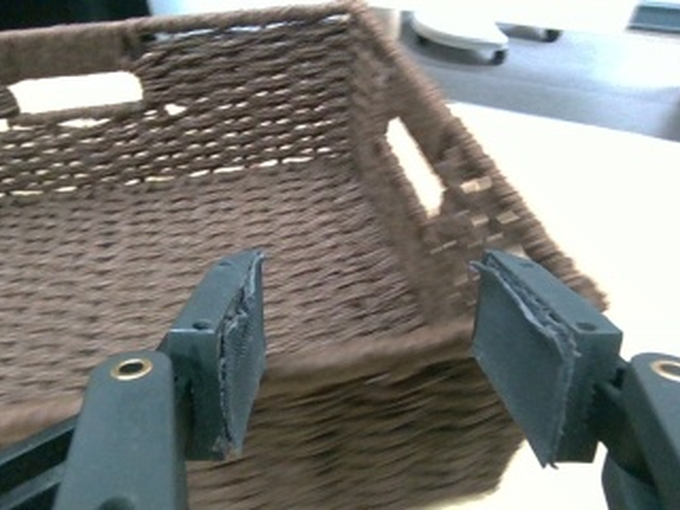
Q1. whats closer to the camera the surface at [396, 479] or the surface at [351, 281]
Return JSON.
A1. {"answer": "surface at [396, 479]"}

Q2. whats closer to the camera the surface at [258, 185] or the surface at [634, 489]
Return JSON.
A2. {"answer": "surface at [634, 489]"}

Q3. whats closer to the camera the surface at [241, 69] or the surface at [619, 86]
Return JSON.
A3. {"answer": "surface at [241, 69]"}

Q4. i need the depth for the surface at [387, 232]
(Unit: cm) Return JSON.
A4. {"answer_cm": 29.8}

